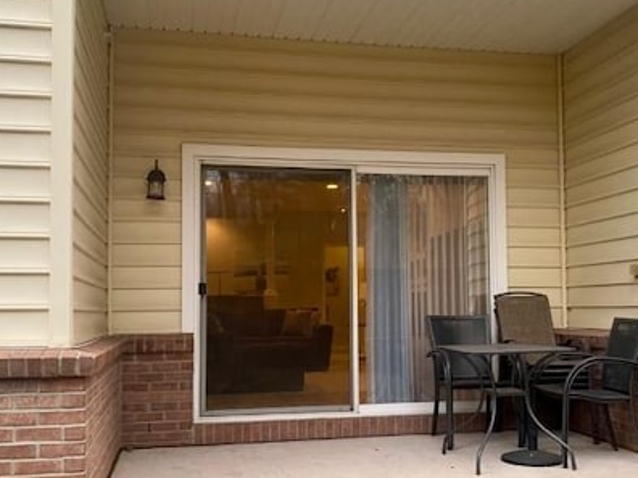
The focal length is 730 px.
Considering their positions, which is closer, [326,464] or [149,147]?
[326,464]

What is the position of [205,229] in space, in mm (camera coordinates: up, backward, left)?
(62, -4895, 751)

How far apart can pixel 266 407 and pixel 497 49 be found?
9.84 feet

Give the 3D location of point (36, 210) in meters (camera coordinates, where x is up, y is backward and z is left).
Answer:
(0.12, -3.11, 1.17)

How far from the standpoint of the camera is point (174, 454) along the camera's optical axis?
14.5 ft

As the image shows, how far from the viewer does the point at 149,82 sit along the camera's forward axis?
4.86 m

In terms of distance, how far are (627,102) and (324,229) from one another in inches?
84.1

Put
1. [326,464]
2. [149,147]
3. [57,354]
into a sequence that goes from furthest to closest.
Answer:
[149,147]
[326,464]
[57,354]

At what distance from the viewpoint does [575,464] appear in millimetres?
3892

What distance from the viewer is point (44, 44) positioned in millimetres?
3194

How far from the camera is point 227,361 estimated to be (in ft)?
15.9

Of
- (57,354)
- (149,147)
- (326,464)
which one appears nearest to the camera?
(57,354)

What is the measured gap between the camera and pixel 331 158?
5.01 meters

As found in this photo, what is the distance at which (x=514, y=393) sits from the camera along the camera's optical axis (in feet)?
13.6

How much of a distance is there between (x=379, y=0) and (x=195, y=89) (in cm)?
136

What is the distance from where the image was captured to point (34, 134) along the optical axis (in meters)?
3.15

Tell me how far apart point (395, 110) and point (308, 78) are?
25.5 inches

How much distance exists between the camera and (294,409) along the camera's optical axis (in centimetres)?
486

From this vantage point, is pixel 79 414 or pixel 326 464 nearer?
pixel 79 414

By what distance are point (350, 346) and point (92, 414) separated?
2157 mm

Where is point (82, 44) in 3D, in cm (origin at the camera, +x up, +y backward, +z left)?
(93, -360, 113)

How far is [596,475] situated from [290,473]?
1.61 m
